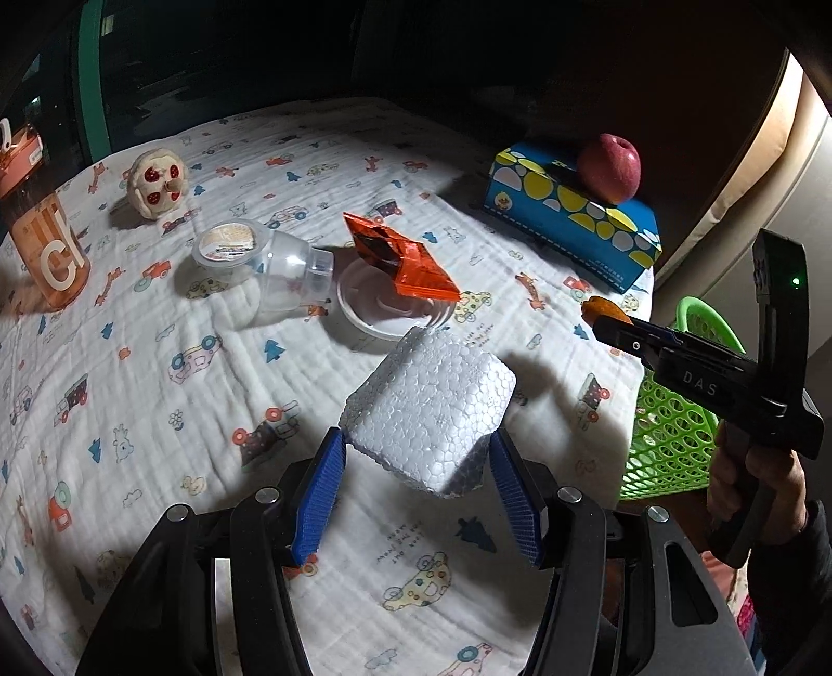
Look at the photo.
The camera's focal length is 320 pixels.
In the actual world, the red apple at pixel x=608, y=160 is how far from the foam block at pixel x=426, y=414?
33.3 centimetres
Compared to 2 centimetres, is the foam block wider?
Yes
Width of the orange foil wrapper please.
3.2 centimetres
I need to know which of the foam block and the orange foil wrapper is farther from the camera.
The orange foil wrapper
